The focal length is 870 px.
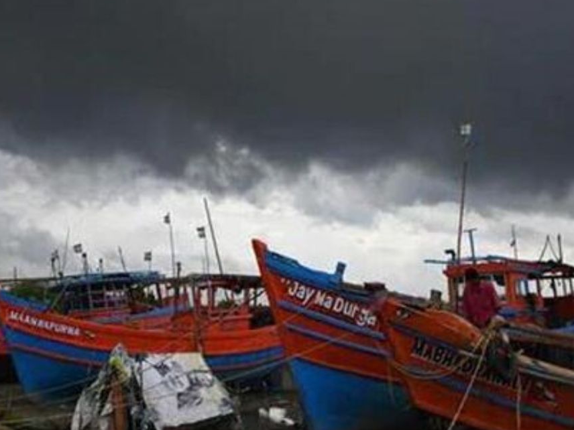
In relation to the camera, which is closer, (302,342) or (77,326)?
(302,342)

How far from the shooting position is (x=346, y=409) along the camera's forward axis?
13.0 meters

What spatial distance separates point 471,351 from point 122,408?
609 cm

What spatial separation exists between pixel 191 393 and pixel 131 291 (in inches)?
392

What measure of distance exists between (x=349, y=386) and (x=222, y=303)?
9.44 metres

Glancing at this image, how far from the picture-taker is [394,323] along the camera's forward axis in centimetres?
1142

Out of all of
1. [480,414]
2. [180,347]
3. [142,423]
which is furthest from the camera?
[180,347]

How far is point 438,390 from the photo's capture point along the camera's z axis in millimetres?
11299

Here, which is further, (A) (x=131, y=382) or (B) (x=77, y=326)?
(B) (x=77, y=326)

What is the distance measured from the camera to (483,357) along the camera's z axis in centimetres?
1082

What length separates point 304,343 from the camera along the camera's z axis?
42.5 ft

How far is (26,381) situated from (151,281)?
429 centimetres

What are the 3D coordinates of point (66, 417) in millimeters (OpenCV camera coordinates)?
(-4345, 4003, 17190)

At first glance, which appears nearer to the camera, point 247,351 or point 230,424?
point 230,424

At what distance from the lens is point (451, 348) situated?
11131 millimetres

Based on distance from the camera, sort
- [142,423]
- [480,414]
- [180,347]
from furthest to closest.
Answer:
[180,347] → [142,423] → [480,414]

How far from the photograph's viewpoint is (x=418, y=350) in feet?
37.1

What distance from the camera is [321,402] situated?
12.9m

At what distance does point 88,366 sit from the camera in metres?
19.3

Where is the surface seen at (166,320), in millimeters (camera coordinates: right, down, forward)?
(-2942, 2584, 21296)

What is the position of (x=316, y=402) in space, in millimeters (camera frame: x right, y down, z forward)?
(444, 2787, 12908)

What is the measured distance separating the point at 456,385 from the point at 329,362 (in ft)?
7.62

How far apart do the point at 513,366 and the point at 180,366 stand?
6.00m
